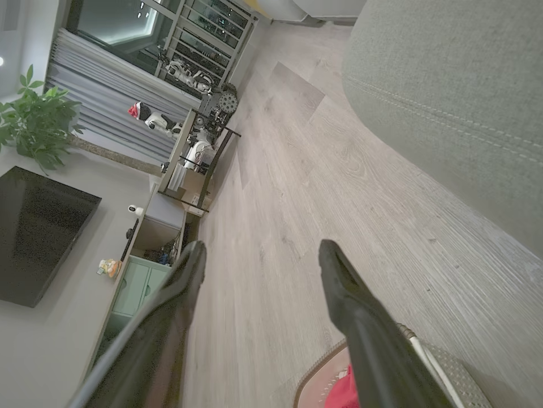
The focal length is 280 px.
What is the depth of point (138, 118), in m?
3.309
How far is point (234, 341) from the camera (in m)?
1.193
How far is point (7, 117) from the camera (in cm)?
298.3
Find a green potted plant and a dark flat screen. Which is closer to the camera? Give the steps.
Green potted plant: pixel (34, 122), depth: about 311.7 cm
Dark flat screen: pixel (0, 232), depth: about 200.0 cm
Compare the depths: 200.0 < 311.7
Closer: dark flat screen
